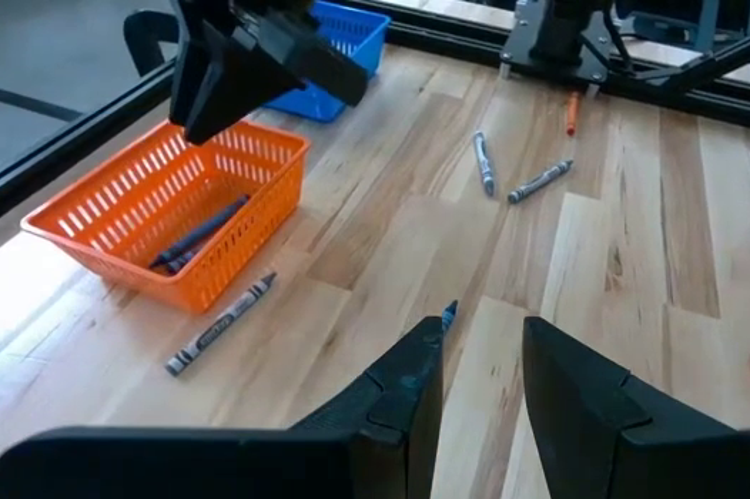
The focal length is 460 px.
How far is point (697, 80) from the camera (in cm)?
51.4
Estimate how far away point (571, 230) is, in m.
0.39
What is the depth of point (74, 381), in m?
0.27
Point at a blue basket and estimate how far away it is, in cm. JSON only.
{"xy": [354, 27], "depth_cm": 52.5}
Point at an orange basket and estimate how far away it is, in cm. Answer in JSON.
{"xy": [158, 190], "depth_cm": 35.3}
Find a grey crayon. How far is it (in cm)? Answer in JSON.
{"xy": [200, 344], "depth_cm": 28.9}
